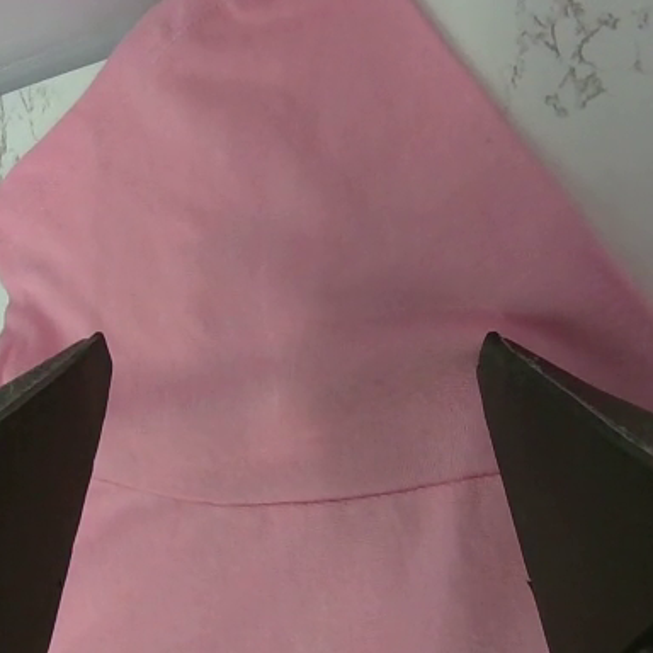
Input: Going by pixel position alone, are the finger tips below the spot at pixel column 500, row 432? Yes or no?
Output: No
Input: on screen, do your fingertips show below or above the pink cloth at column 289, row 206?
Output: Below
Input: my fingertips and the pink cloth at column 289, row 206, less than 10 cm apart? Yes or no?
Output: Yes
